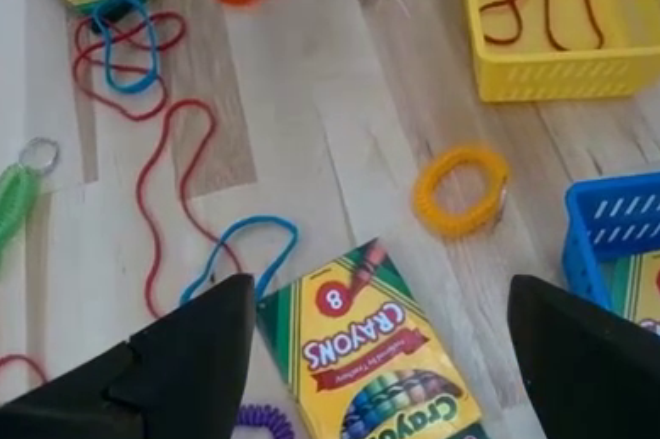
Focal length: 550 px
1. Tap the purple coil seen at (258,417) on its right side, camera view. Does the purple coil seen at (258,417) end up closer or farther, relative to the green coil seen at (14,194)?
Closer
2. Cropping away the half of the image without the green coil seen at (14,194), which half would be kept, left or right?
Left
